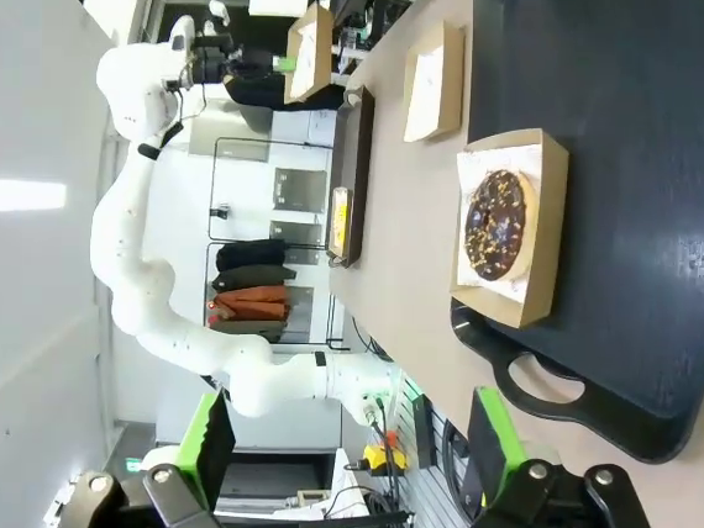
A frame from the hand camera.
the spot at pixel (387, 492) depth (mm): 950
the spot at pixel (324, 52) depth (from camera) (mm): 619
nearest to cam (the spot at pixel (216, 70)|the spot at pixel (378, 214)): spot at pixel (216, 70)
line length the spot at pixel (324, 52) to the spot at pixel (348, 427) (mm): 4066
less depth (the spot at pixel (305, 260) vs the spot at pixel (666, 353)): spot at pixel (666, 353)
distance camera to the spot at pixel (348, 427) (mm): 4201
the spot at pixel (378, 214) to the spot at pixel (666, 353) dist (mm): 631
